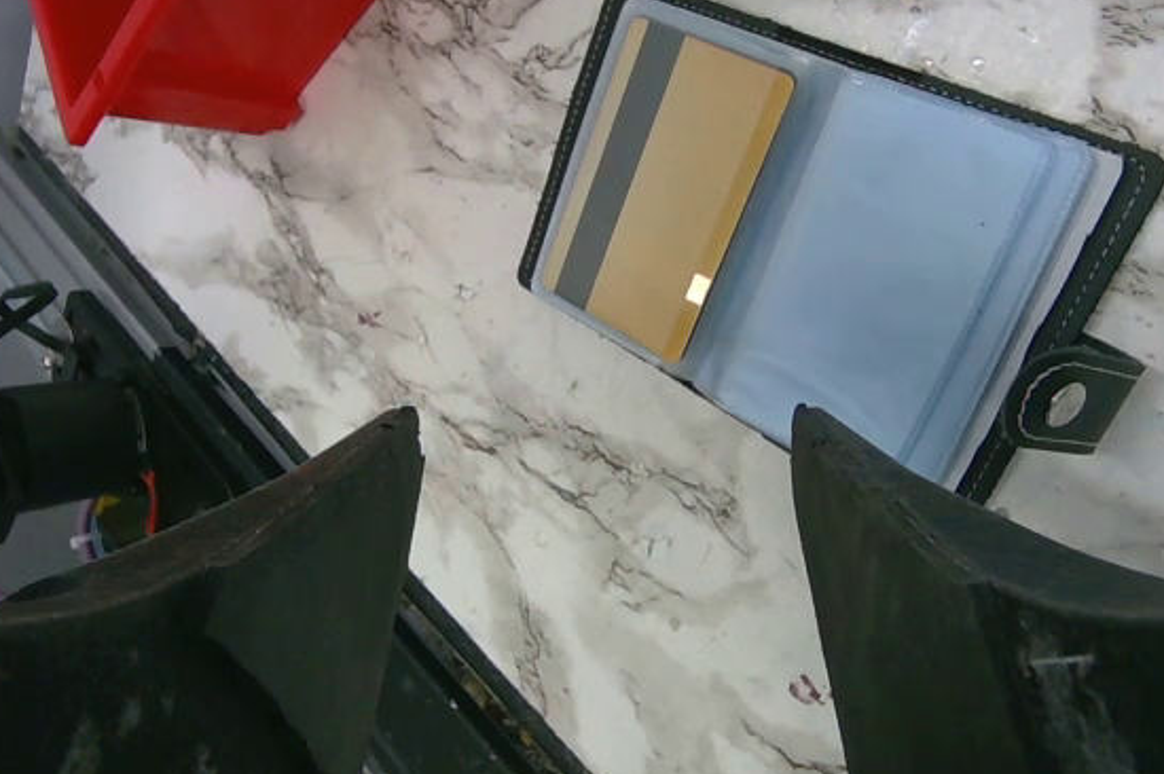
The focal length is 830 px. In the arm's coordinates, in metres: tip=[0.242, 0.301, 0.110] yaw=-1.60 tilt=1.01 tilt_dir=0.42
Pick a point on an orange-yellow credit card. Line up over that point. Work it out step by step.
Orange-yellow credit card: at (693, 111)
Spot straight below the gripper: (801, 388)
Offset right in the picture ≈ -0.027 m
Offset up in the picture ≈ 0.076 m
Picture right, in the arm's axes = (cos(yaw), sin(yaw)) = (cos(-1.60), sin(-1.60)) = (-0.029, -1.000)
Picture up, in the arm's axes = (-sin(yaw), cos(yaw)) = (1.000, -0.029)
Move = offset right * picture right + offset up * picture up = -0.027 * (-0.029, -1.000) + 0.076 * (1.000, -0.029) = (0.077, 0.025) m
Goal = tip + move = (0.242, 0.301) + (0.077, 0.025) = (0.319, 0.326) m
Distance to move = sqrt(0.077^2 + 0.025^2) = 0.081 m
Lined up already (within 0.02 m)? 0.081 >= 0.02, so no
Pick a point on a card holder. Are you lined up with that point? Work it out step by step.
Card holder: at (813, 223)
Spot straight below the gripper: (801, 388)
Offset right in the picture ≈ 0.006 m
Offset up in the picture ≈ 0.043 m
Picture right, in the arm's axes = (cos(yaw), sin(yaw)) = (cos(-1.60), sin(-1.60)) = (-0.029, -1.000)
Picture up, in the arm's axes = (-sin(yaw), cos(yaw)) = (1.000, -0.029)
Move = offset right * picture right + offset up * picture up = 0.006 * (-0.029, -1.000) + 0.043 * (1.000, -0.029) = (0.043, -0.007) m
Goal = tip + move = (0.242, 0.301) + (0.043, -0.007) = (0.285, 0.294) m
Distance to move = sqrt(0.043^2 + (-0.007)^2) = 0.044 m
Lined up (within 0.02 m)? 0.044 >= 0.02, so no
